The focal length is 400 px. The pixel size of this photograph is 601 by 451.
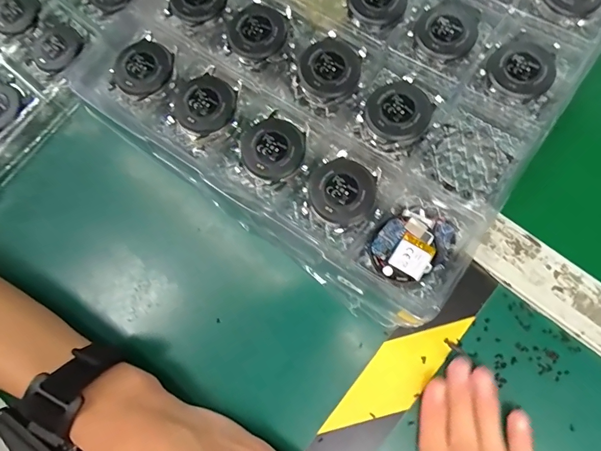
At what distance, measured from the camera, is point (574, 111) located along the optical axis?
291 mm

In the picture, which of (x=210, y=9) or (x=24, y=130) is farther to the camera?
(x=24, y=130)

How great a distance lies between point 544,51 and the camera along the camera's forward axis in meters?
0.271

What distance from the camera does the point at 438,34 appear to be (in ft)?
0.921

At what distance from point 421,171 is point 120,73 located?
0.230m

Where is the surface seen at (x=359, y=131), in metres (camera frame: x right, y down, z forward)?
(0.042, -0.067, 0.283)

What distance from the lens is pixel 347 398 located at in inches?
10.98

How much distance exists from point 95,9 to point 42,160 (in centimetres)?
14.1

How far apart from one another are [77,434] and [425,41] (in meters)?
0.344

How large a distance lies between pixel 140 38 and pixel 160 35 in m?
0.028

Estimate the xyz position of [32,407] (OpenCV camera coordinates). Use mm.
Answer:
(-168, 114, 248)

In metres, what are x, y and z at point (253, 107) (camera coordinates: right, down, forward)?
(-0.034, -0.087, 0.293)

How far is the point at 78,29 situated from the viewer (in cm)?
35.1

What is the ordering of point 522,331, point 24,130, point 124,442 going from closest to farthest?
1. point 124,442
2. point 522,331
3. point 24,130

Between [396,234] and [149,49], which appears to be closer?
[396,234]

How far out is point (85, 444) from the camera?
24.1cm

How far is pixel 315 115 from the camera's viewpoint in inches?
11.35

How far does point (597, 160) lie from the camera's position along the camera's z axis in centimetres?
28.6

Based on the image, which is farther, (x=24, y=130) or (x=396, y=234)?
(x=24, y=130)

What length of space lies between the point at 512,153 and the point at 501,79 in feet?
0.168

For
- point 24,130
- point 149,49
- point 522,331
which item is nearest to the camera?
point 522,331

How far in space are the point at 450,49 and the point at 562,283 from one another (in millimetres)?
182

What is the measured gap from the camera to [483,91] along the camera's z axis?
0.917ft
